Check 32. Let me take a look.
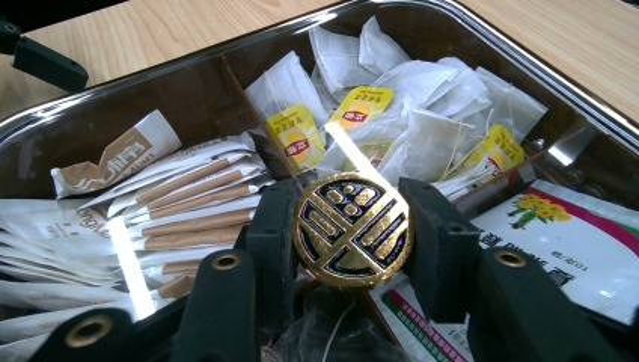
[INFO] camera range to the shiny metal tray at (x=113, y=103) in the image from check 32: 15 centimeters
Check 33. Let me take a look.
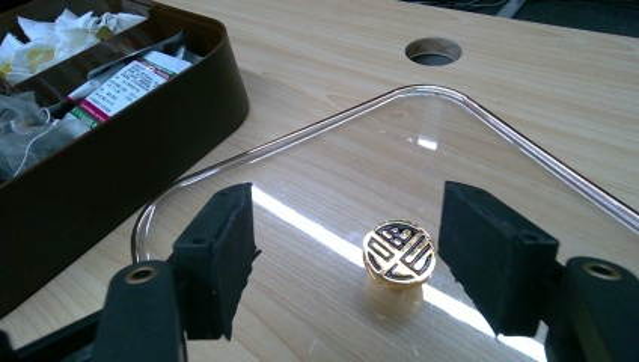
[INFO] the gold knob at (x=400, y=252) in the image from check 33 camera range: 15 centimeters
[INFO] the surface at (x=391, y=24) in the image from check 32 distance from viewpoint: 19 centimeters
